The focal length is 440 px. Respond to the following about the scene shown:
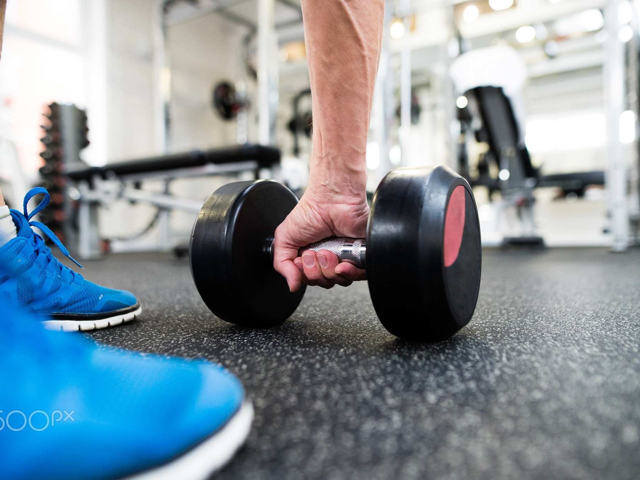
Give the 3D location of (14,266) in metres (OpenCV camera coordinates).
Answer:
(-0.41, 0.04, 0.59)

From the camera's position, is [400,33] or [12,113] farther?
[400,33]

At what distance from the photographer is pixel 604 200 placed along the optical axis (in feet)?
12.6

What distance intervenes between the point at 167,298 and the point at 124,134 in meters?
3.72

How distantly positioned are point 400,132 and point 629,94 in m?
1.58

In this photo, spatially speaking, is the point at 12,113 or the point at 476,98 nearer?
the point at 476,98

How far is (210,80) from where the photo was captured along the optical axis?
5.18 metres

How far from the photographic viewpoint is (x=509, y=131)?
279 centimetres

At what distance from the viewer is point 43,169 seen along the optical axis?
3.03m

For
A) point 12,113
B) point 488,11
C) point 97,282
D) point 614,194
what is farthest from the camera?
point 488,11

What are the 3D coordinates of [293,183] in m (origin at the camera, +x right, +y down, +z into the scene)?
(-0.17, -0.37, 2.89)

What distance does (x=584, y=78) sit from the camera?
17.2 ft

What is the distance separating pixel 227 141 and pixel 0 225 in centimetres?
502

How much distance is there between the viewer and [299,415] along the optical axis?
35 centimetres

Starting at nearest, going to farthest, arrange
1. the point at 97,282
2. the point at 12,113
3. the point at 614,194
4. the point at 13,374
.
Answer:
the point at 13,374
the point at 97,282
the point at 614,194
the point at 12,113

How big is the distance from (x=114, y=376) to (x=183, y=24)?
17.2ft

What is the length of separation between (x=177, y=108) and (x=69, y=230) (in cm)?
214

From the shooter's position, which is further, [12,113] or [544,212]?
[544,212]

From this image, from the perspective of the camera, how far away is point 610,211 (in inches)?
103

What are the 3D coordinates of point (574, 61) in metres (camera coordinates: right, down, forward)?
(2.84, -2.00, 4.94)

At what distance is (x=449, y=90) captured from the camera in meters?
3.15

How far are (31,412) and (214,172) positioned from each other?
2360 mm

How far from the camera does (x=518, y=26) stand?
364 centimetres
